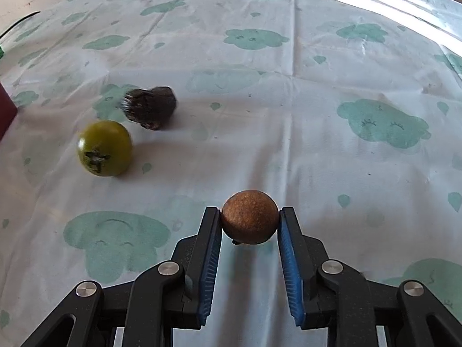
Exceeds 2 in in width: the small brown round fruit located at (248,216)? (Y/N)
N

Which one is farther, camera-wise: the green tomato located at (104,147) or the dark wrinkled fruit located at (151,109)? Use a full sentence.
Seen from the camera, of the green tomato located at (104,147) and the dark wrinkled fruit located at (151,109) the further one is the dark wrinkled fruit.

how far the small brown round fruit located at (248,216) from the green tomato located at (104,147)
Use a full sentence.
The 3D distance between the small brown round fruit located at (248,216) and the green tomato located at (104,147) comes to 3.8 in.

